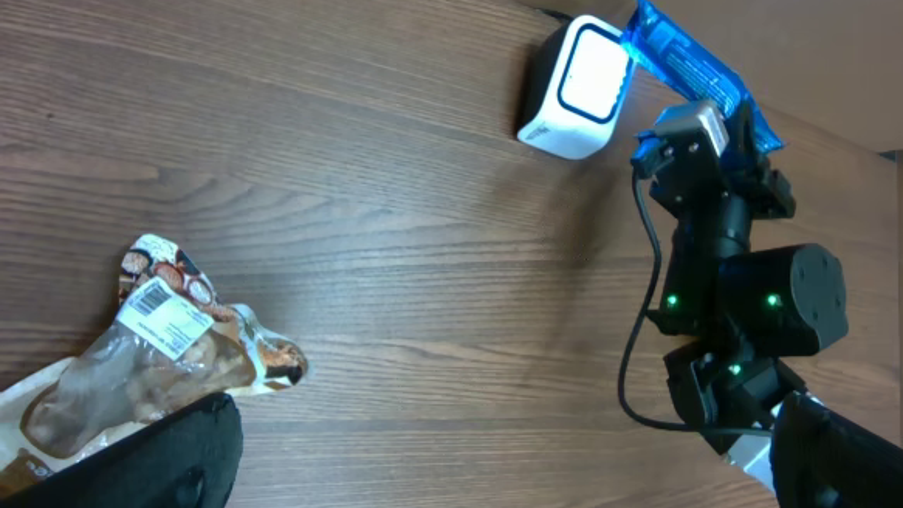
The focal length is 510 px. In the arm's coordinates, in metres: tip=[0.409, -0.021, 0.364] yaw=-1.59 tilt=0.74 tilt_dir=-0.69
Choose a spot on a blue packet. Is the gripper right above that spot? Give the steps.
Blue packet: at (662, 48)
Where the gripper would land: (276, 321)
Error right in the picture ≈ 0.283 m
Error up in the picture ≈ 0.241 m
Picture right, in the arm's axes = (cos(yaw), sin(yaw)) = (cos(-1.59), sin(-1.59)) = (-0.019, -1.000)
Picture up, in the arm's axes = (-sin(yaw), cos(yaw)) = (1.000, -0.019)
Move = error right × picture right + error up × picture up = 0.283 × (-0.019, -1.000) + 0.241 × (1.000, -0.019) = (0.236, -0.288) m
New position = tip + move = (0.409, -0.021) + (0.236, -0.288) = (0.645, -0.309) m
Length of the move = √(0.236² + (-0.288)²) = 0.372 m
Lined up (within 0.02 m)? 0.372 ≥ 0.02, so no
